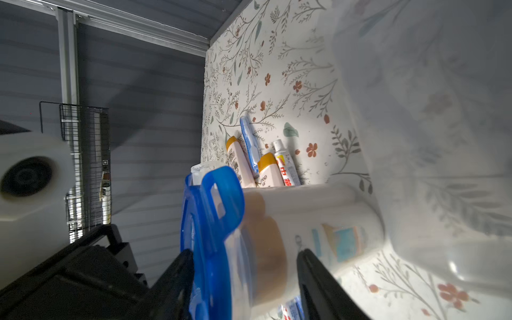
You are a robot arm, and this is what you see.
- would 0.13 m of forward travel leave the gripper short of the tan cap at [268, 161]
Write 1 for yes and 0 for no.
- 1
- The blue toothbrush at [250, 142] within 0.1 m of the fingers' ends? Write 1 for yes and 0 for no.
- 0
- what's the side-to-side gap from the fingers to the tan cap at [268, 161]
I need it in metres.
- Right 0.027 m
